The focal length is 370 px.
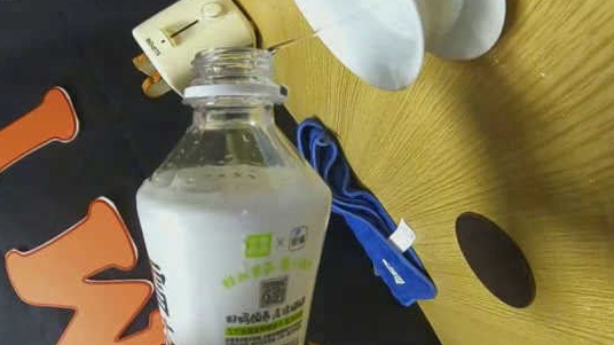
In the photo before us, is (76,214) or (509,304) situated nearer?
(509,304)

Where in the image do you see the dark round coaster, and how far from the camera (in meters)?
[494,260], 0.238 meters

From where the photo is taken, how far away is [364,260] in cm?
53.7

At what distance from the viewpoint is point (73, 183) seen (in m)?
0.53

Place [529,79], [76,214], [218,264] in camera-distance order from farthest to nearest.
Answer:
[76,214], [529,79], [218,264]

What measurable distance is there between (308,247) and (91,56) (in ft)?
2.20

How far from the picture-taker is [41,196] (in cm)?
51.3

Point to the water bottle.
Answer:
(233, 255)

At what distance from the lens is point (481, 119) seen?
17.2cm

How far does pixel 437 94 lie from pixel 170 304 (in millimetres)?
179

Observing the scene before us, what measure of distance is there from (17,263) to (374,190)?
60.4 cm

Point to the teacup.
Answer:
[353,2]

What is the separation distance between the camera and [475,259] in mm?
264

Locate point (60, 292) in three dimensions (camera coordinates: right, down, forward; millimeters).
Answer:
(-400, 227, 473)

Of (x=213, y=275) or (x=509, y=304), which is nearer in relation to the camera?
(x=213, y=275)

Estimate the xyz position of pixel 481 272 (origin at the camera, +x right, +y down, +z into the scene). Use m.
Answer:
(0.145, 0.086, 0.263)

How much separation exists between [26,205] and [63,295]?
7.77 inches

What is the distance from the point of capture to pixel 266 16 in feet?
1.21

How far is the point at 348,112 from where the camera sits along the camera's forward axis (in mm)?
351

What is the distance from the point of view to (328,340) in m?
0.49
